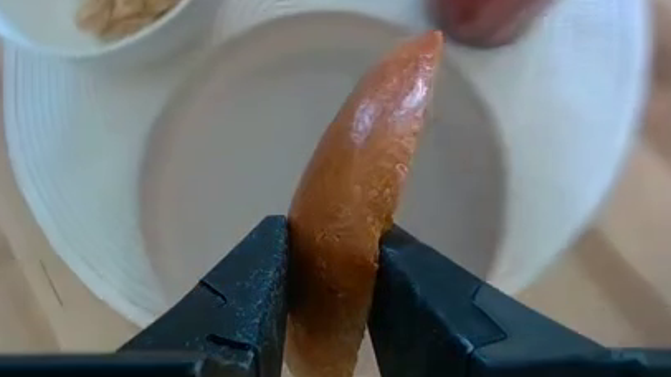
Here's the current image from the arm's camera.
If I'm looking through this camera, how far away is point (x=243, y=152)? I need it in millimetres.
293 mm.

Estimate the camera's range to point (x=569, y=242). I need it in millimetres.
270 mm.

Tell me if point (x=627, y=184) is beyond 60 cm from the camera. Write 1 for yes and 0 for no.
0

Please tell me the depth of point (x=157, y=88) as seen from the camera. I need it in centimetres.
30.8 cm.

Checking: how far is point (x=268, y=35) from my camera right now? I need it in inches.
11.5 in.

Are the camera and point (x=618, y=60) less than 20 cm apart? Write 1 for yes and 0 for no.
0

